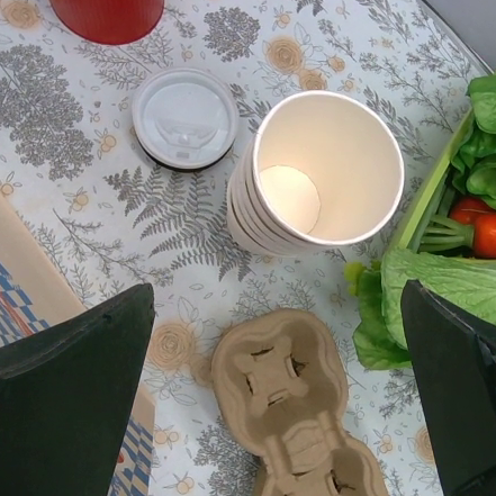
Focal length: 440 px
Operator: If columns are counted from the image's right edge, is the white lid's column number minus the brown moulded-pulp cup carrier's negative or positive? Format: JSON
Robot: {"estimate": "positive"}
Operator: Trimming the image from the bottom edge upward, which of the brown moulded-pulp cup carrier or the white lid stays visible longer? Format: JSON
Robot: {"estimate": "the white lid"}
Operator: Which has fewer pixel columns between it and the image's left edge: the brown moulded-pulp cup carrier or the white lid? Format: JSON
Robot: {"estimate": "the white lid"}
